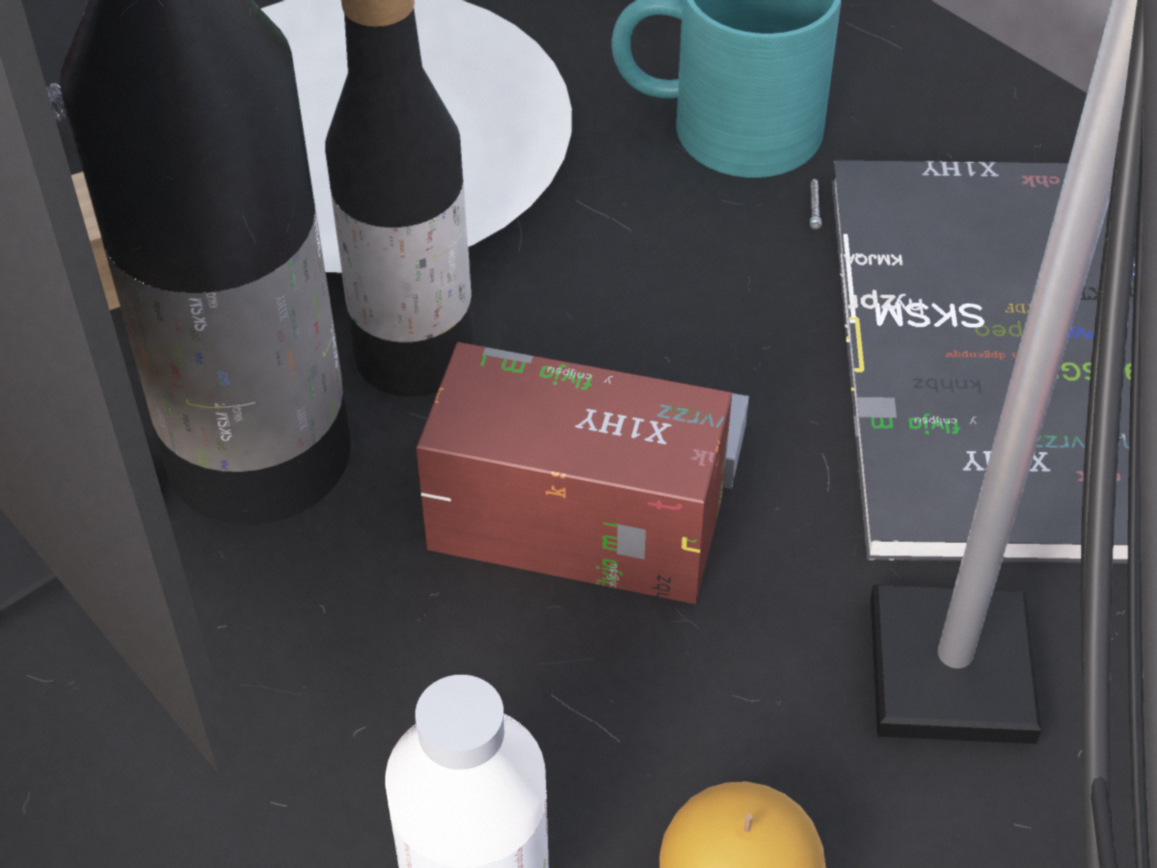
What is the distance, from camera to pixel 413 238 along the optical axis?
837 millimetres

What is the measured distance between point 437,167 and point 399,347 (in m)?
0.109

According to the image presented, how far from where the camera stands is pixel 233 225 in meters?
0.728

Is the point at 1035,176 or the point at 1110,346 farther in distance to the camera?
the point at 1035,176

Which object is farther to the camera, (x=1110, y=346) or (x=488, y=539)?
(x=488, y=539)

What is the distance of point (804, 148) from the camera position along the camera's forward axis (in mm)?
1014

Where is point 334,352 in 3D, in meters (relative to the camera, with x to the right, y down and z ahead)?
(-0.109, -0.036, 0.840)

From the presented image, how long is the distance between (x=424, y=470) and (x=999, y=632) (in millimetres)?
258

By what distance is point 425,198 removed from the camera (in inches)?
32.36

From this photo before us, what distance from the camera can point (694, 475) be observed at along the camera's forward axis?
0.792m

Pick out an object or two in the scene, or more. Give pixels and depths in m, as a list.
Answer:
- mug (742, 78): 0.966 m
- bolt (815, 205): 0.996 m

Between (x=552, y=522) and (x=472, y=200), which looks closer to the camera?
(x=552, y=522)

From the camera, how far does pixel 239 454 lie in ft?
2.724

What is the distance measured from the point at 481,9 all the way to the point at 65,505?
53.6 cm

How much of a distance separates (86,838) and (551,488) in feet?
0.785

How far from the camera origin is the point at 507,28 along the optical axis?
1059 millimetres

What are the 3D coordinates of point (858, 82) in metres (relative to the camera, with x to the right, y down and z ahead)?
(0.158, -0.199, 1.066)

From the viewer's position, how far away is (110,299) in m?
0.951
